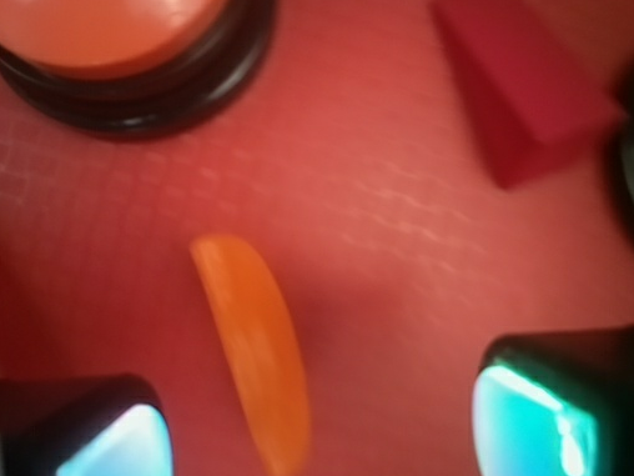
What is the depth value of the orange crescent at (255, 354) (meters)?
About 0.103 m.
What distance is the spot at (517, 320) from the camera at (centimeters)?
About 13.0 cm.
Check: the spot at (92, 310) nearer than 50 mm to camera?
No.
